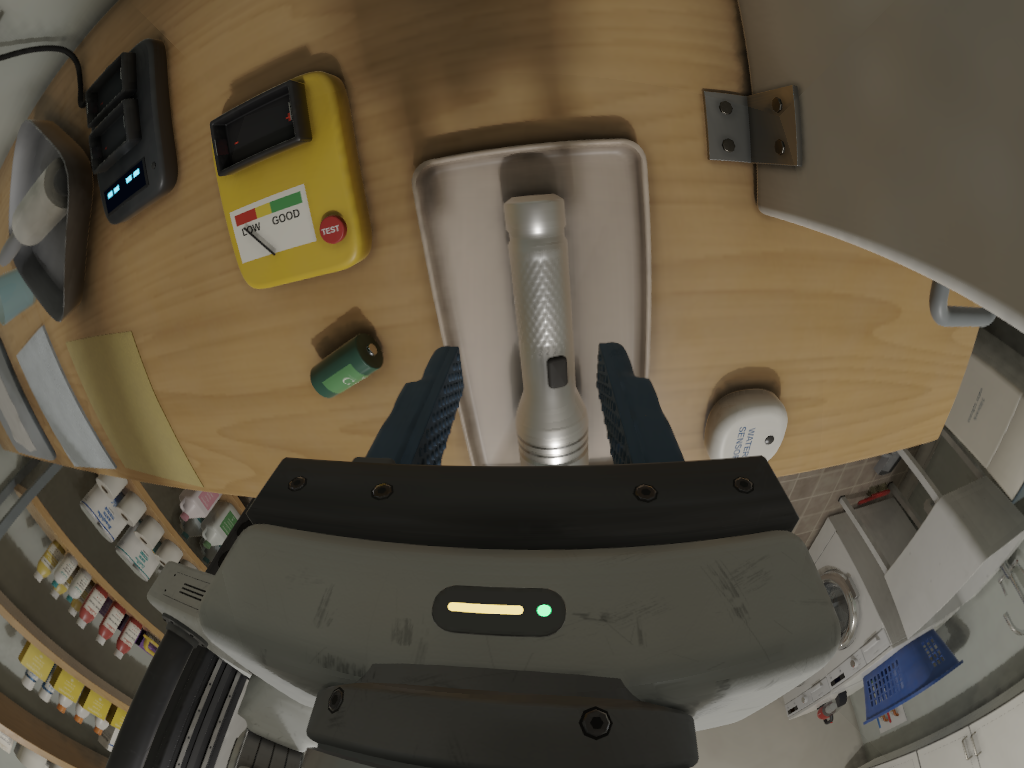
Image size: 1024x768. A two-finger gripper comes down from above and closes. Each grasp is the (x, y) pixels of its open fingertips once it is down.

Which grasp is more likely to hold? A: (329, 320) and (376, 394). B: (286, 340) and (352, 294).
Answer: A

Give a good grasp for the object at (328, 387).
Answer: [[329, 332], [371, 386]]

